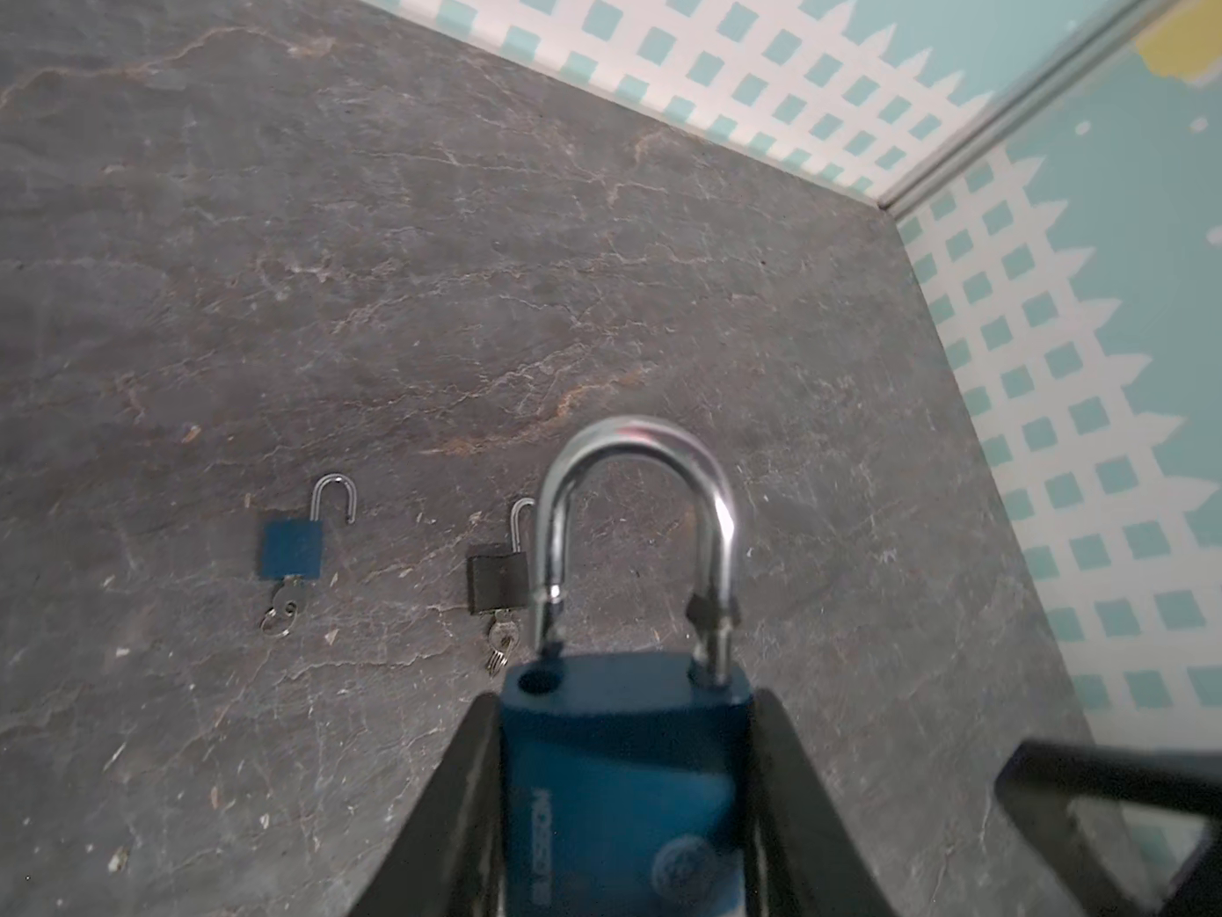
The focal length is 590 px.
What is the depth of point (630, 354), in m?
0.45
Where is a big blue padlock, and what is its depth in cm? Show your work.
Location: (619, 730)
Endpoints: (507, 675), (744, 675)
Apparent span = 744 - 507 = 237 px
Physical span: about 3.6 cm
Depth = focal length * physical span / apparent span = 590 * 3.6 / 237 = 9.0 cm
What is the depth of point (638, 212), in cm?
51.4
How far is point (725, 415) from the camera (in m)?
0.47
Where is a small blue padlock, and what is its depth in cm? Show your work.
Location: (291, 547)
Endpoints: (265, 530), (322, 563)
Apparent span = sqrt((322 - 265)^2 + (563 - 530)^2) = 66 px
Physical span: about 2.9 cm
Depth = focal length * physical span / apparent span = 590 * 2.9 / 66 = 25.9 cm
